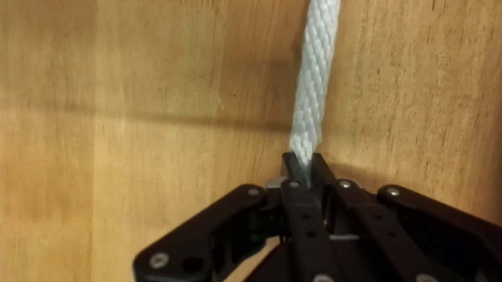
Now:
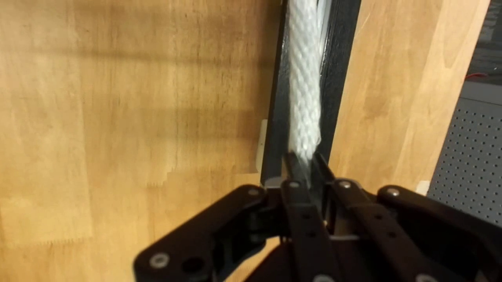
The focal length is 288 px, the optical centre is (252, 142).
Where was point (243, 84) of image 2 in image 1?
[463, 181]
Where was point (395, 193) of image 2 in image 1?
on the gripper
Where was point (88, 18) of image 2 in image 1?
[238, 78]
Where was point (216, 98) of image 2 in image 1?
hidden
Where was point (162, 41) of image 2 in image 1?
[337, 109]
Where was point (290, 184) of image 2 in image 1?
on the gripper
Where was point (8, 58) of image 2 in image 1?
[135, 130]
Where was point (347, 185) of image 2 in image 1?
on the gripper
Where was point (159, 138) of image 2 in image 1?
hidden
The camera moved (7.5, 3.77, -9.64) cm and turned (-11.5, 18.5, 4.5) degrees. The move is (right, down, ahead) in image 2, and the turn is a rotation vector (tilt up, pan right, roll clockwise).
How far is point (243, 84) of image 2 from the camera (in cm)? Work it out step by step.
Same point in image 1: (463, 181)
Lens distortion: small
Corrected for the turn = (463, 181) rotated by (11.5, -18.5, -4.5) degrees = (344, 110)
Shift in x = 344 - 243 = 101 px
Pixels from centre = 344 - 252 = 92 px
Depth = (focal length * move right - pixels from centre * move ahead) / shift = (288 * 7.5 - 92 * (-9.64)) / 101 = (2160 - (-886.88)) / 101 = 3046.88 / 101 = 30.2 cm
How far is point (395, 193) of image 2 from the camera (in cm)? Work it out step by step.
Same point in image 1: it moves with the camera, so can't triangulate
Estimated depth ~ 11.9 cm
